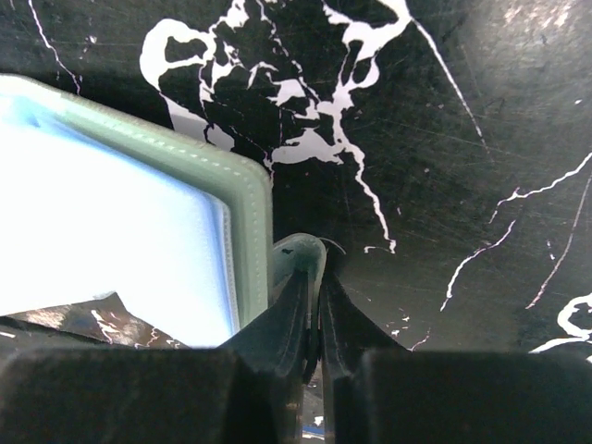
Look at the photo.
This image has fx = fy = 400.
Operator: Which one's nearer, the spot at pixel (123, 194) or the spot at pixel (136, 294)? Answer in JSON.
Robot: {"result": "spot at pixel (123, 194)"}
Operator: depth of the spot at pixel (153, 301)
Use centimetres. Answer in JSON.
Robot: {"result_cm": 16.8}
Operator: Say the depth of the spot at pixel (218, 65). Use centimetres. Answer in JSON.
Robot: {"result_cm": 9.2}
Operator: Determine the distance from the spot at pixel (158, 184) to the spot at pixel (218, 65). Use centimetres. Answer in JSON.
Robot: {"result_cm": 3.6}
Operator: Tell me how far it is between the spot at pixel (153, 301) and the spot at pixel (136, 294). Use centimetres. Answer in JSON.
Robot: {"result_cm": 0.7}
